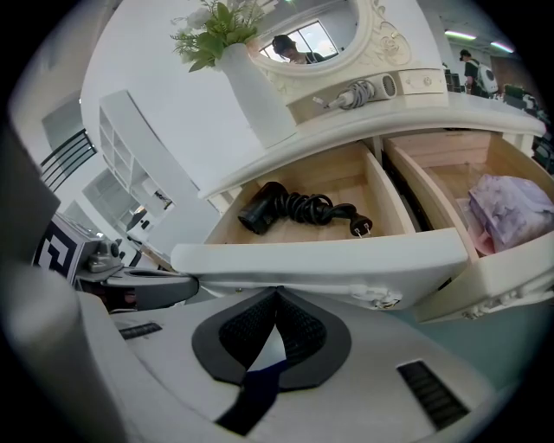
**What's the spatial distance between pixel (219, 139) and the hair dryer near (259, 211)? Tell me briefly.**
The distance is about 654 mm.

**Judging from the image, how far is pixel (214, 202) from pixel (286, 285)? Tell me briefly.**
Best guess: 388 mm.

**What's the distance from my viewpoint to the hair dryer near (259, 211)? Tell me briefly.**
It's 260 mm away.

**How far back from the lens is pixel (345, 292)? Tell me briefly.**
It's 89 mm away.

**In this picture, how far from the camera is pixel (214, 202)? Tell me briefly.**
It's about 405 mm away.

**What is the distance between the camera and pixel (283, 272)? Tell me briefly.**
103 mm.

